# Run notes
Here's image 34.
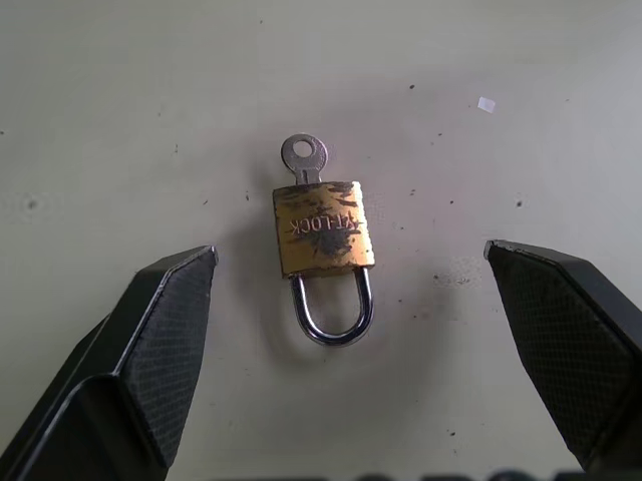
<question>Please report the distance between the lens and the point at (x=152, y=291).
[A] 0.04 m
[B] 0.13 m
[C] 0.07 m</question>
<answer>C</answer>
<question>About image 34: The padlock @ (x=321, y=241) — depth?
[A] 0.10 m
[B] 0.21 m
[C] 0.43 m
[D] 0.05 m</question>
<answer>A</answer>
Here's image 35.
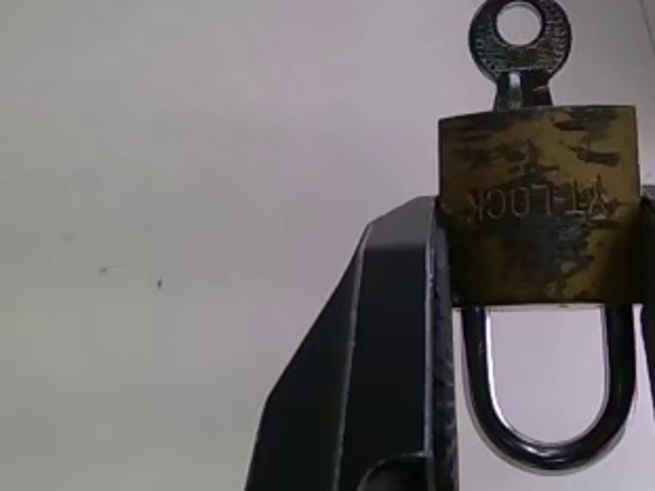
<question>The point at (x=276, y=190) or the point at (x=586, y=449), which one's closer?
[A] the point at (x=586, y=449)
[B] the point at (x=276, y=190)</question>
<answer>A</answer>
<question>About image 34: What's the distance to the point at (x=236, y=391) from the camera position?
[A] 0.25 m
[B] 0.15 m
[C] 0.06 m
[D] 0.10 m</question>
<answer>D</answer>
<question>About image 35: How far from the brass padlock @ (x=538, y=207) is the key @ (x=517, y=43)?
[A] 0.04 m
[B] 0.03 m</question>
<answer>B</answer>
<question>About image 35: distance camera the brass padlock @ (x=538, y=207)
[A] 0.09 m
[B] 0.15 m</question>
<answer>A</answer>
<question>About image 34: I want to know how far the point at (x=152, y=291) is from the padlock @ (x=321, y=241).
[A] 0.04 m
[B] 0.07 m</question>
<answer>A</answer>
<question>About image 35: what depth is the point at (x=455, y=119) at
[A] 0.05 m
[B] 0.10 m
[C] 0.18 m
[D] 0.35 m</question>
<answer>B</answer>
